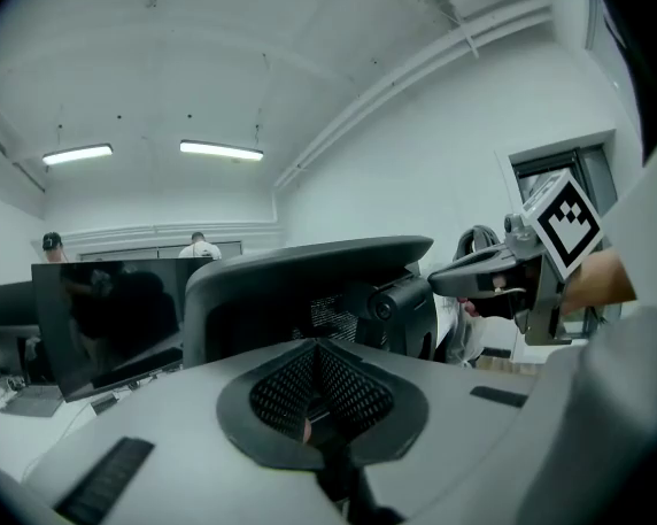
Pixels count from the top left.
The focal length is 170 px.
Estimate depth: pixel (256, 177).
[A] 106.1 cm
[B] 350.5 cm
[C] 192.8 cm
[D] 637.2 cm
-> [B]
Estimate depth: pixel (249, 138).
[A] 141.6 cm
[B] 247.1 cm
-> [B]
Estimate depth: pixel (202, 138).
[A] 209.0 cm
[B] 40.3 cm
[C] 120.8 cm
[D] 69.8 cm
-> [A]
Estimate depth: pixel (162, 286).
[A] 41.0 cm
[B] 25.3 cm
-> [A]
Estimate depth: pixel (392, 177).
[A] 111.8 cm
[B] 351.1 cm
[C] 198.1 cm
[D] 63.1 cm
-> [C]
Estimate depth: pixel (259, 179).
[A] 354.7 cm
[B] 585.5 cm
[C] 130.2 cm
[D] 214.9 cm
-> [A]
